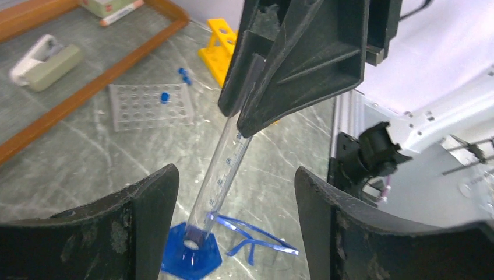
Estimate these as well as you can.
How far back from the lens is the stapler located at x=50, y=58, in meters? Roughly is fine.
0.40 m
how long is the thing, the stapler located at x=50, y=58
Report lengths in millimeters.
95 mm
